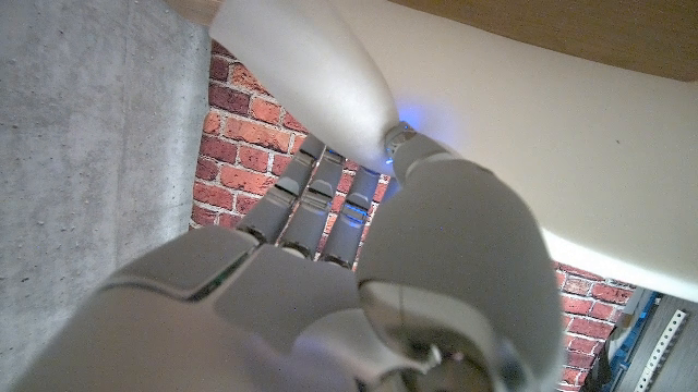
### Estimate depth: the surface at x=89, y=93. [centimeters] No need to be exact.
It's roughly 48cm from the lens.

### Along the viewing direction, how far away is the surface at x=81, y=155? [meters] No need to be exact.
I'd say 0.48m.

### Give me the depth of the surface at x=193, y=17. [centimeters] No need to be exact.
About 63cm from the camera.

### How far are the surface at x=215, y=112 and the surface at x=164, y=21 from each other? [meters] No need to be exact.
Estimated: 0.21m.

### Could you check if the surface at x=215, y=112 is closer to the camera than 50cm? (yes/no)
No.

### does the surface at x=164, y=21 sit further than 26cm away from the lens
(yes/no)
Yes.

